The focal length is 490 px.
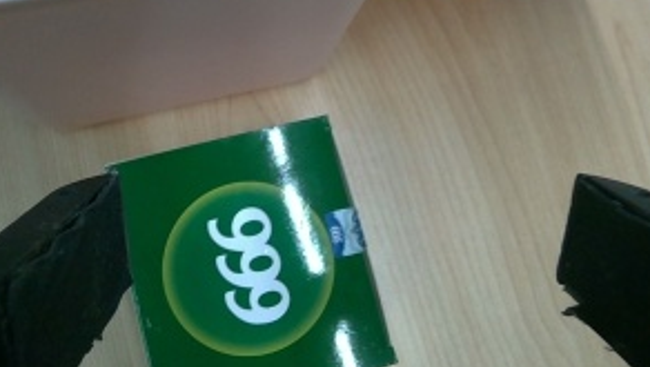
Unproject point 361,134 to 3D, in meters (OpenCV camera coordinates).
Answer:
(0.019, -0.026, 0.251)

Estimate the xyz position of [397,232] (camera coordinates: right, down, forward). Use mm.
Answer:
(36, 24, 248)

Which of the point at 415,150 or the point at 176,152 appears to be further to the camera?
the point at 415,150

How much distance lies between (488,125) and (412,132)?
43 millimetres

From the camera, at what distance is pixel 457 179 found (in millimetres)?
257

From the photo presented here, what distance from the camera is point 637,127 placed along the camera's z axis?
0.282 m

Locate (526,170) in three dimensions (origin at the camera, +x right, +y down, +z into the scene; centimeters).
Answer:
(10.8, -0.7, 26.5)

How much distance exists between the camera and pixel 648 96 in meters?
0.286

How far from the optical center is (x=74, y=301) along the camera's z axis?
0.071m

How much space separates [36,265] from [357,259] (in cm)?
11.3

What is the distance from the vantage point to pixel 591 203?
0.278ft

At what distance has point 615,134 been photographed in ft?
0.913

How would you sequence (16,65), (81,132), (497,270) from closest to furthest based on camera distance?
(16,65) < (81,132) < (497,270)

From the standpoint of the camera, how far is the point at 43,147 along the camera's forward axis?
22.0 cm

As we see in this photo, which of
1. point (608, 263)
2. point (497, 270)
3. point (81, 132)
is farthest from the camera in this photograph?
point (497, 270)

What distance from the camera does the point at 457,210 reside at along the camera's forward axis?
0.837 feet

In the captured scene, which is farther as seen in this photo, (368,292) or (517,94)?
(517,94)

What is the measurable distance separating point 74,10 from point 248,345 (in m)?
0.108

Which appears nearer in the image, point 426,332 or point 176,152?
point 176,152

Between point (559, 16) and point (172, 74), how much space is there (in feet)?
0.741

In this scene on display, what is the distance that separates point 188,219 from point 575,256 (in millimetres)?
110

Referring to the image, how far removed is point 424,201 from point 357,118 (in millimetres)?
54

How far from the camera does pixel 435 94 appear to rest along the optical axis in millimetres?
261
